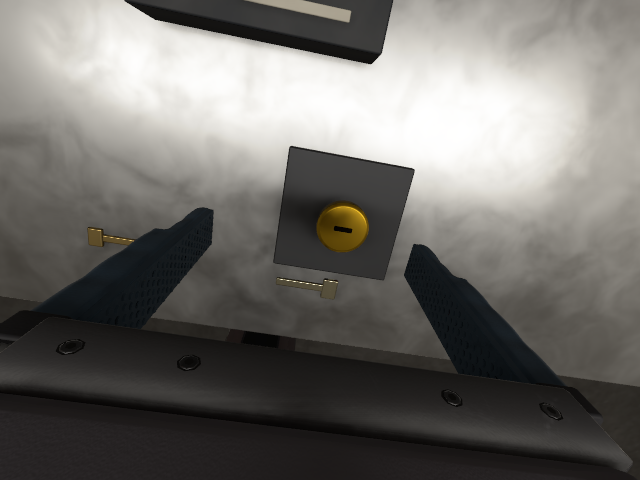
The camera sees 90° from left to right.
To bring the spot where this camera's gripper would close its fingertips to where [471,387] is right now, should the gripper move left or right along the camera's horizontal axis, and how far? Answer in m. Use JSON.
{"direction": "right", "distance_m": 0.041}

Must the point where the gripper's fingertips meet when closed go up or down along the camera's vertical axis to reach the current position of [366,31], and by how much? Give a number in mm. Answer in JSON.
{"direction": "up", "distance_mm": 164}

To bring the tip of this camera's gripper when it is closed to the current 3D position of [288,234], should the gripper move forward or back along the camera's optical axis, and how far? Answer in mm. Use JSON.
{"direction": "forward", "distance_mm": 139}

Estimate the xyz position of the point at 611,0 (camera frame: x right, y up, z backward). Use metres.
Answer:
(0.259, 0.212, -0.283)

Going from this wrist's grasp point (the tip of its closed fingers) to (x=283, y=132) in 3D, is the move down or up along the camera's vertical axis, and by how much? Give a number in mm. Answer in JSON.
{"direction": "up", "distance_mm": 110}

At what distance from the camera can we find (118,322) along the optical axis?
10.5 cm

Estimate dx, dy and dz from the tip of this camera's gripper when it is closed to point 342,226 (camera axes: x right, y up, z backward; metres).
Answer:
(0.027, 0.016, -0.101)

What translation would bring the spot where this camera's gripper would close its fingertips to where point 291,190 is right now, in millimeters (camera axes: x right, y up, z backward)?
(-25, 54, -122)

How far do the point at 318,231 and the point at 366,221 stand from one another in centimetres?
4.8

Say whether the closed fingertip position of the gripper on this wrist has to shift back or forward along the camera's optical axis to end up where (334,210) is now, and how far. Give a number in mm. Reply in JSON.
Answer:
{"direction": "forward", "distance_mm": 95}

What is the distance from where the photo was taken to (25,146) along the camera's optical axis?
12.68 inches

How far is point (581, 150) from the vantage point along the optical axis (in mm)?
329

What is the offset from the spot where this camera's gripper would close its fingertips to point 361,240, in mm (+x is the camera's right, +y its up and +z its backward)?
(46, 2, -106)

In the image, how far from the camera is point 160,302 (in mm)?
139

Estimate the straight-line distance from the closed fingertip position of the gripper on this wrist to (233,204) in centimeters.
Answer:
16.9

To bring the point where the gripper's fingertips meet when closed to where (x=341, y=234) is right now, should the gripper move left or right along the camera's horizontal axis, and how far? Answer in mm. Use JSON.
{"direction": "right", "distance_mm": 26}

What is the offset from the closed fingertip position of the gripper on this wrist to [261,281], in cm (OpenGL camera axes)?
(-6.5, -4.7, -17.1)

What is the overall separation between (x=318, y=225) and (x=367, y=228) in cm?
4.8

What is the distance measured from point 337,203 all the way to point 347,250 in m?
0.05

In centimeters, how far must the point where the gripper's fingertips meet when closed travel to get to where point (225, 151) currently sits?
17.6
